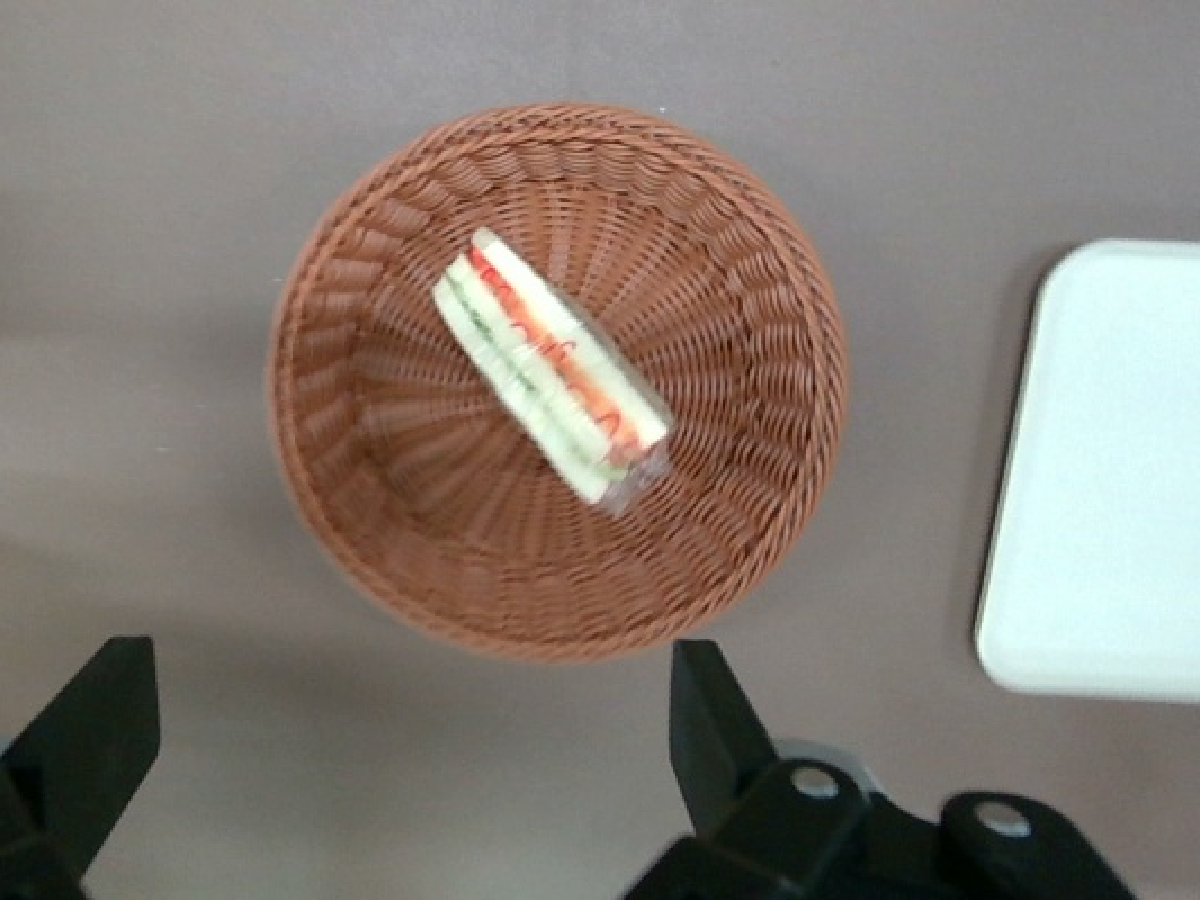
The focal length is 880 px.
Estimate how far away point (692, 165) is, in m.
0.410
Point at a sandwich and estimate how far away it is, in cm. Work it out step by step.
Position in the image: (552, 367)
Edges: (506, 410), (595, 331)
Size in the image = √((595 - 506)² + (410 - 331)²) = 119 px
Actual size ≈ 5.5 cm
Distance from the camera = focal length × actual size / size in the image = 880 × 5.5 / 119 = 40.7 cm
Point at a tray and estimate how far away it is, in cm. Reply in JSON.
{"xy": [1099, 473], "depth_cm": 49.5}
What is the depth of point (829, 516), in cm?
50.9
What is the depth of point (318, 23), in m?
0.460
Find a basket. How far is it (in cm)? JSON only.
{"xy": [413, 496], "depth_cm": 50.5}
